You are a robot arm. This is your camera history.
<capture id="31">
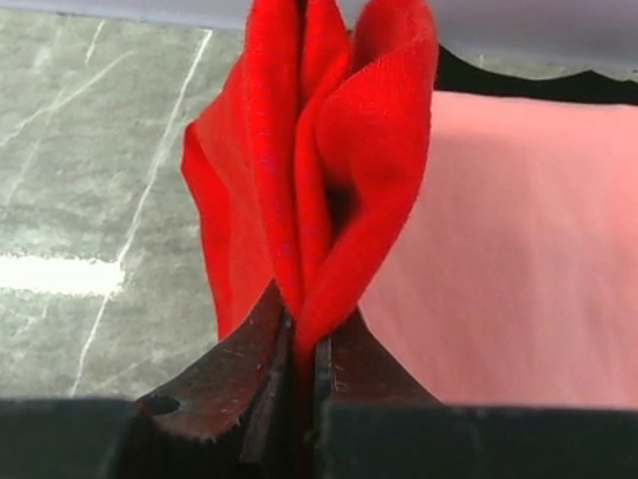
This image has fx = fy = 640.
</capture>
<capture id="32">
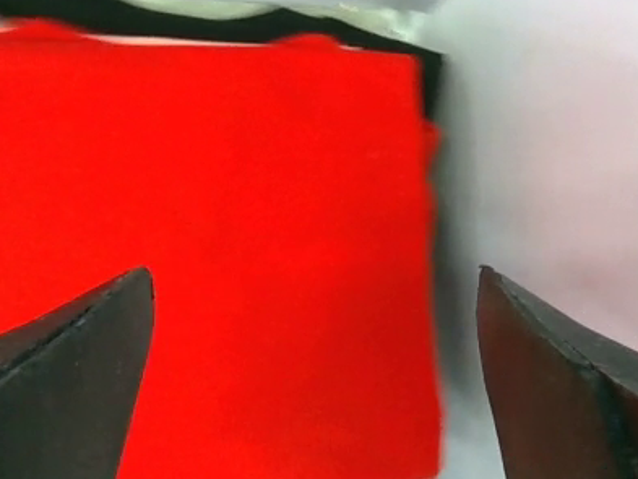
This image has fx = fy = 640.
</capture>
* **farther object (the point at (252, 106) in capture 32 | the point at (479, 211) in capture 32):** the point at (479, 211) in capture 32
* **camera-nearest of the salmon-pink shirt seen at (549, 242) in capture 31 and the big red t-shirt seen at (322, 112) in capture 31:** the big red t-shirt
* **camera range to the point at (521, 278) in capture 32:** 31.3 cm
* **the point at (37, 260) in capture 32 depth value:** 26.2 cm
